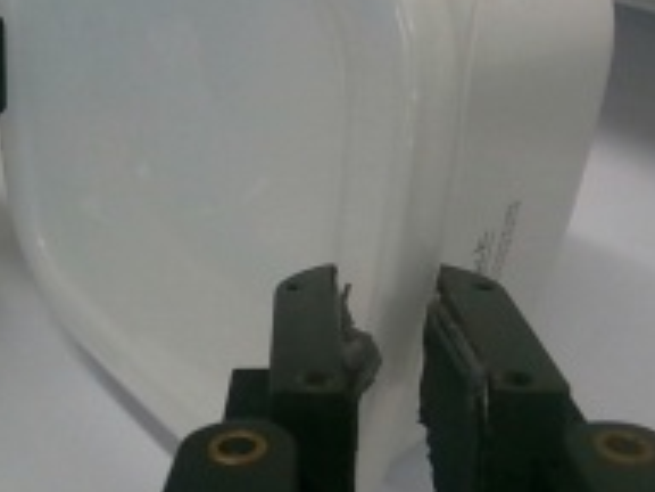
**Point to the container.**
x=247, y=117

